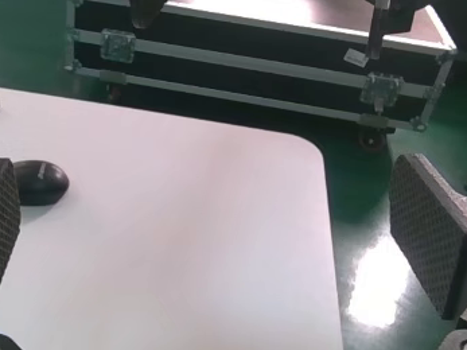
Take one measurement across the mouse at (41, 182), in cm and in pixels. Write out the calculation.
Physical size ≈ 4.7 cm
Edges: (41, 160), (41, 205)
Size in the image = 205 - 160 = 45 px
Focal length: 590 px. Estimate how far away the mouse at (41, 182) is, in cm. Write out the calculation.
Depth = focal length × physical size / size in the image = 590 × 4.7 / 45 = 61.6 cm
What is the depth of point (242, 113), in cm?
207.5
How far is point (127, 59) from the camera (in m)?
1.940
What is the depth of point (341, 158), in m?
1.985
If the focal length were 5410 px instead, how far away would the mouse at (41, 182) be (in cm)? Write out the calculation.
Depth = focal length × physical size / size in the image = 5410 × 4.7 / 45 = 565.0 cm
